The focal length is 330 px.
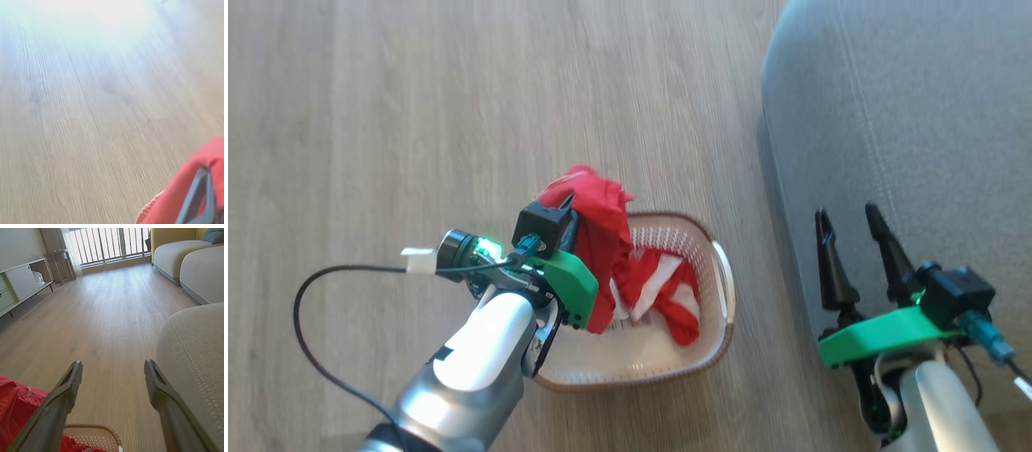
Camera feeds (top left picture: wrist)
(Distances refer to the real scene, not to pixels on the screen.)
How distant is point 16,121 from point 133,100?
0.885ft

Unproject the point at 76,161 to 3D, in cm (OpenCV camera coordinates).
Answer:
(-6.8, 10.2, 72.2)

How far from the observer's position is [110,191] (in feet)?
2.111

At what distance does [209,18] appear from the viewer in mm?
968

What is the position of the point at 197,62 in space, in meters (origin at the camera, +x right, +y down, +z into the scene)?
(0.212, -0.131, 0.839)

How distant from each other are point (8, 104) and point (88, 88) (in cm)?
19.2

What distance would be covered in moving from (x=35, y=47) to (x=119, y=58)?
0.275 metres

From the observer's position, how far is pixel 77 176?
2.277 ft

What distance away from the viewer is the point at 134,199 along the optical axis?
0.613 meters

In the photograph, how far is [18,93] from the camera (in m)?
0.942

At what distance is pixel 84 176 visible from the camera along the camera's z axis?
2.251ft

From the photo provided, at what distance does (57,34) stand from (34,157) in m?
0.470

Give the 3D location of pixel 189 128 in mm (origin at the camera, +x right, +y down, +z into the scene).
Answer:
(160, 34, 693)

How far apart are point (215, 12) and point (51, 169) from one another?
2.144 feet

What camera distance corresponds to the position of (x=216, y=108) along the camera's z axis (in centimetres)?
71.2

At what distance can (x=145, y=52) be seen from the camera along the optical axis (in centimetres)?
92.8

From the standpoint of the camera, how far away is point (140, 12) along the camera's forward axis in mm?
1086

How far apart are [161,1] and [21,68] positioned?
0.469 metres
